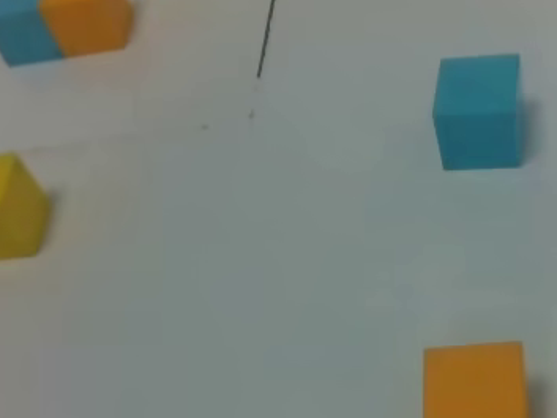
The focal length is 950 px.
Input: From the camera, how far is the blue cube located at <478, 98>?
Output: It's 45.9 cm away.
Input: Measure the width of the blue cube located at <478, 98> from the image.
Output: Probably around 4.1 cm.
